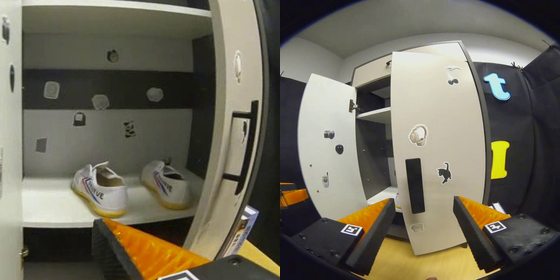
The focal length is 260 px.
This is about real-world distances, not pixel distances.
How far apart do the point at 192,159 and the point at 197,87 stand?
0.239 m

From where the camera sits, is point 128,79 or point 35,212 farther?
point 128,79

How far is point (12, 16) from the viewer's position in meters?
0.263

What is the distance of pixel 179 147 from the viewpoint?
0.829 meters

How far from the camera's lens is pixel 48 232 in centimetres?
68.1

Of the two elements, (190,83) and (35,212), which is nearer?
(35,212)

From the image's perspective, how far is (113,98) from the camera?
2.346 feet

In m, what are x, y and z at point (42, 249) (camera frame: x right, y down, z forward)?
(-0.219, 0.335, 0.598)

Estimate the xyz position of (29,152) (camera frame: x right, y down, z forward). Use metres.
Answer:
(-0.305, 0.046, 0.673)

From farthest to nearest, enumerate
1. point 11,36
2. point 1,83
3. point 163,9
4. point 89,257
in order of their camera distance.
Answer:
point 89,257
point 163,9
point 11,36
point 1,83

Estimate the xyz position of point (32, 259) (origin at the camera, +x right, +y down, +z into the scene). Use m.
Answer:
(-0.227, 0.347, 0.549)

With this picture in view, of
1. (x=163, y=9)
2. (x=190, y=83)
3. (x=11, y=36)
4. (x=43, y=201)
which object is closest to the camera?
(x=11, y=36)

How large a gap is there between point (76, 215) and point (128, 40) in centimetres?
53.0

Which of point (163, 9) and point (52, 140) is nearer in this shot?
point (163, 9)

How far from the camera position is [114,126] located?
73.7 cm

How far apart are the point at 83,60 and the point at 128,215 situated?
0.459m

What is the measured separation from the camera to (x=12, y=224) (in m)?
0.322

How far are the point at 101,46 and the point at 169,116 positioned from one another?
306 millimetres

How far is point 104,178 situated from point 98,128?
0.208 metres

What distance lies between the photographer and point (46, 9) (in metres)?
0.390

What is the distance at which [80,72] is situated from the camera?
2.183ft

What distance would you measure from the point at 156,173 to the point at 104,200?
0.163 m

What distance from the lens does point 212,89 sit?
67.7cm
